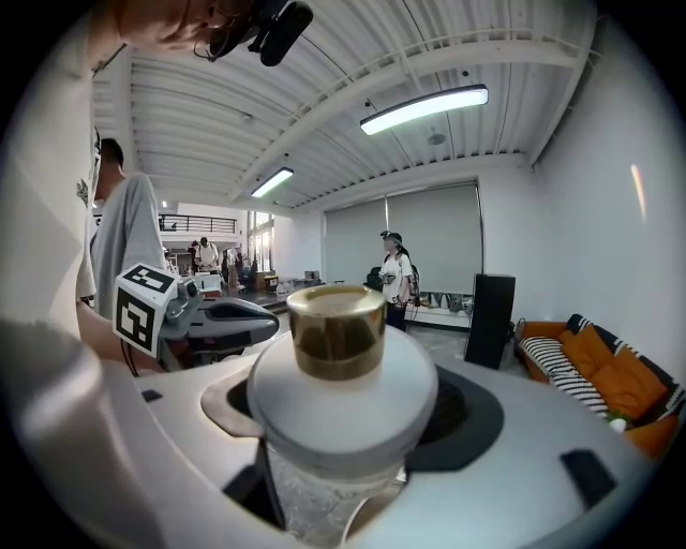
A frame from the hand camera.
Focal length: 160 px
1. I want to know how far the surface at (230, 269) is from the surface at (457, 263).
Somewhere around 7531 millimeters.
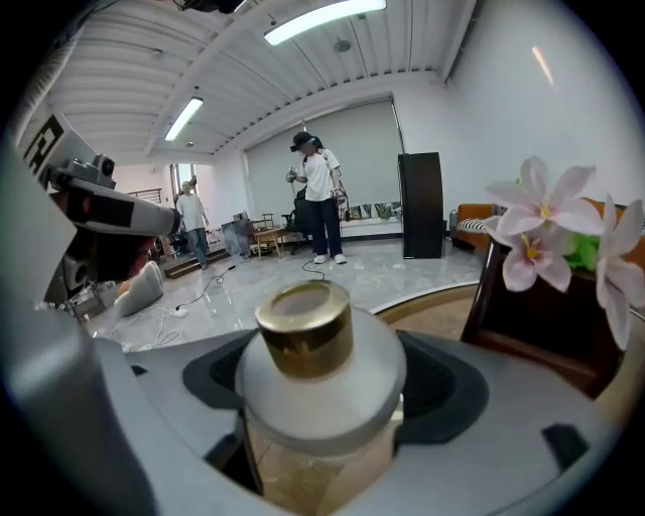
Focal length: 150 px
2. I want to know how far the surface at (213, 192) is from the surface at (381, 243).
Somewhere around 5008 millimeters.
